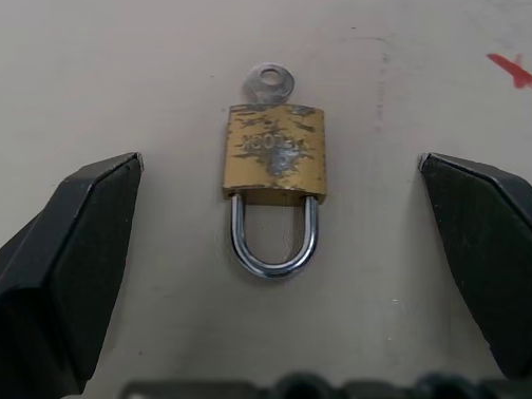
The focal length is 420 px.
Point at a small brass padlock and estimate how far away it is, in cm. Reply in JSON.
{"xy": [274, 158], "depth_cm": 8.9}
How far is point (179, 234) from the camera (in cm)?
9.1
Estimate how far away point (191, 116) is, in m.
0.10
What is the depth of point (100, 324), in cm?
7.5
